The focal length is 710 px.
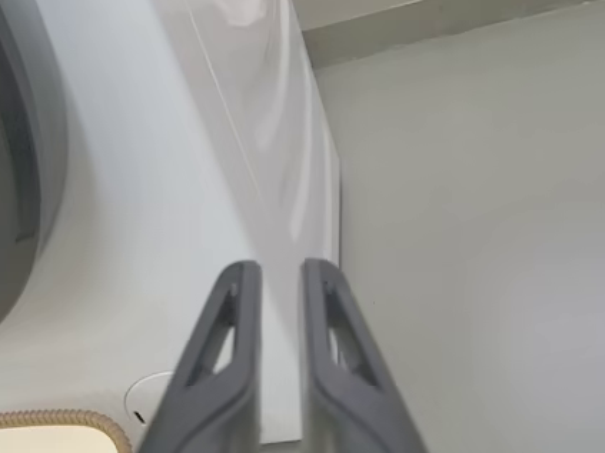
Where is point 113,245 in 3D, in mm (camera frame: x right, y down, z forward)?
(-134, 14, 488)

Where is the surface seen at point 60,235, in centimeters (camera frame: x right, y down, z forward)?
(-17.1, 0.6, 48.4)

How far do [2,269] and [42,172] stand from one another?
7.7cm

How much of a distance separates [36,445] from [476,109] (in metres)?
0.749

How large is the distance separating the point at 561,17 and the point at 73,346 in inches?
38.94

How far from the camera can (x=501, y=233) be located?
81.7 centimetres

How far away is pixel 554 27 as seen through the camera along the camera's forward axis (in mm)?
1166

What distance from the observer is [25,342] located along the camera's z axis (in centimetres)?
55.8

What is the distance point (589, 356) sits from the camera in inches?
25.66

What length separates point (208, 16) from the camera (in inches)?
18.76

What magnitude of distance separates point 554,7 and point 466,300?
69.1 centimetres

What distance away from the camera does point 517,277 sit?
75.4 centimetres

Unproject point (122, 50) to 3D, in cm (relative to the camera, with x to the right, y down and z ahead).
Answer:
(-10.4, -10.1, 39.7)

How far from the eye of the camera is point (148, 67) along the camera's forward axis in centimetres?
40.3

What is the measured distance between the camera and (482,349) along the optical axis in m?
0.693

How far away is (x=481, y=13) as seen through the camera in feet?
4.000

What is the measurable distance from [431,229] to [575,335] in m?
0.229
